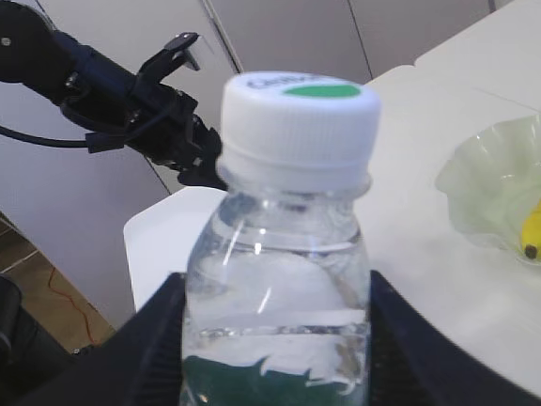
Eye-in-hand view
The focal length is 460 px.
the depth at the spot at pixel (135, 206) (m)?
Approximately 1.437 metres.

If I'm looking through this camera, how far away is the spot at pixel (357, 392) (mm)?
The camera is 97 millimetres from the spot at pixel (357, 392).

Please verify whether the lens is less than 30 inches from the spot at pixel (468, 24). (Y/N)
N.

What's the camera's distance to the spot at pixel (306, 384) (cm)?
It's about 9.2 centimetres away.

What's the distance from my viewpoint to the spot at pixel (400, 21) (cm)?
About 145.1 centimetres from the camera.

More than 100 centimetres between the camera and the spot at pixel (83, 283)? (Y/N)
Y.

